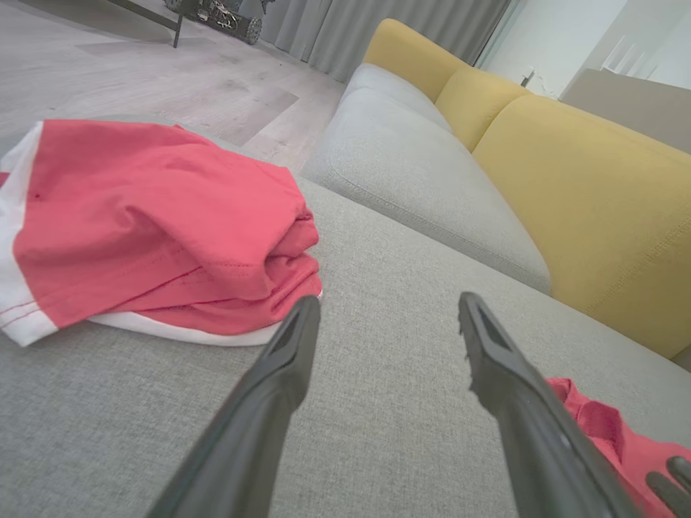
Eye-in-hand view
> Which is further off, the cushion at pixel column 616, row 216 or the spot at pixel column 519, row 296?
Looks like the cushion at pixel column 616, row 216.
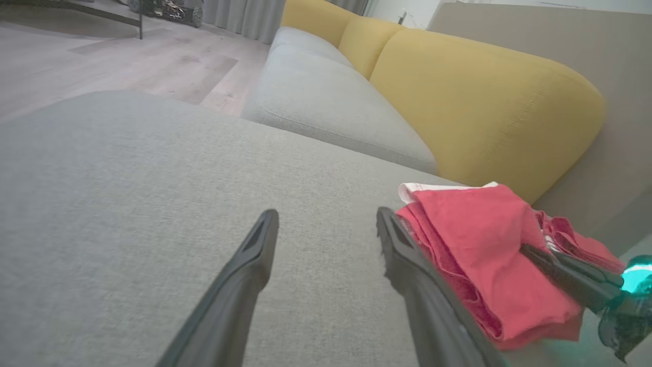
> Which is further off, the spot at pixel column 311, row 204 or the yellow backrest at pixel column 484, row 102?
Looks like the yellow backrest at pixel column 484, row 102.
